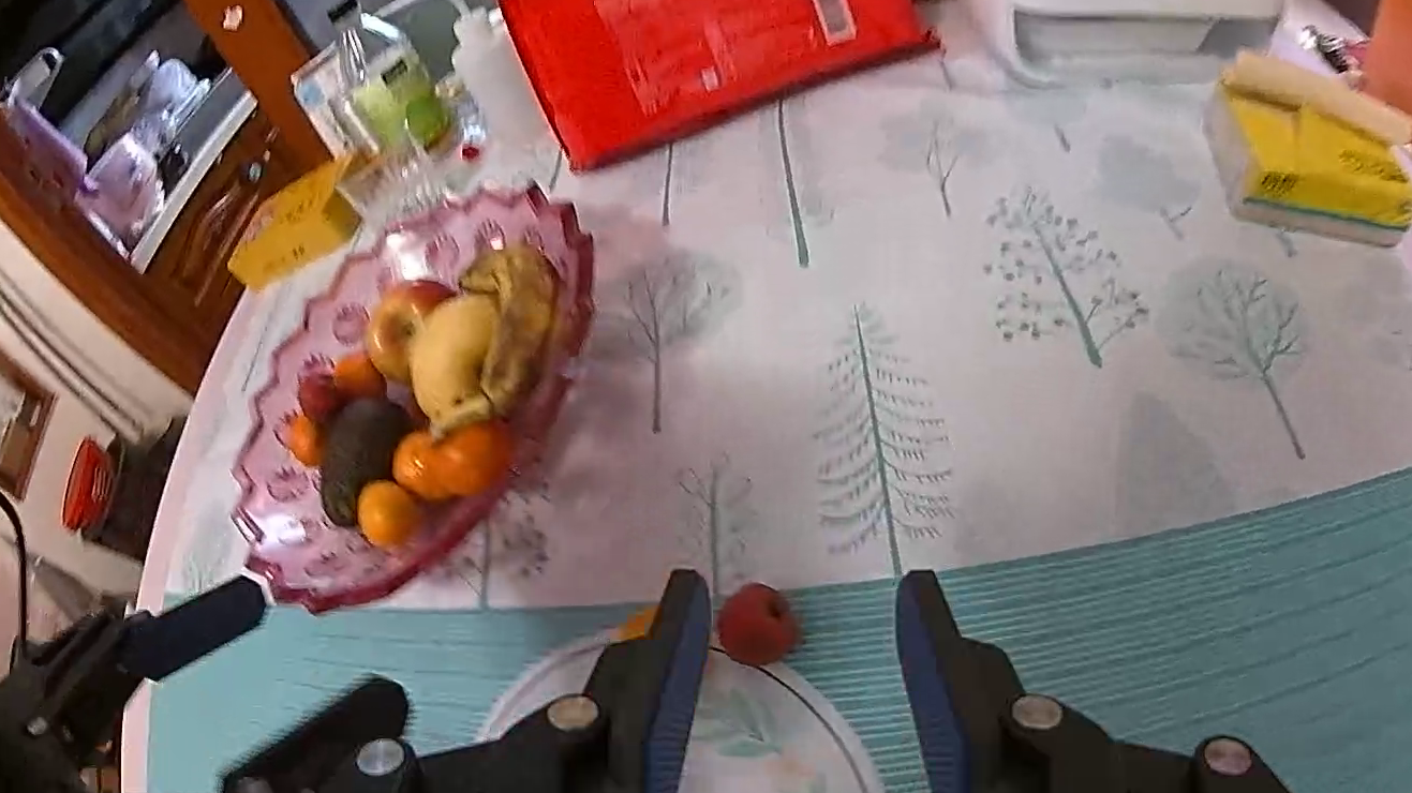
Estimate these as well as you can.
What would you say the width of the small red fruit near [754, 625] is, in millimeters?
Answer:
My estimate is 32 millimeters.
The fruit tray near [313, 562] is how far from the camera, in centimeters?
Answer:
The depth is 27.7 centimeters.
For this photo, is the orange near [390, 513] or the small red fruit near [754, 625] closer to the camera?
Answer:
The small red fruit is closer.
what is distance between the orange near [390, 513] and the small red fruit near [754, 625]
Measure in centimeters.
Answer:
Estimated: 19.9 centimeters.
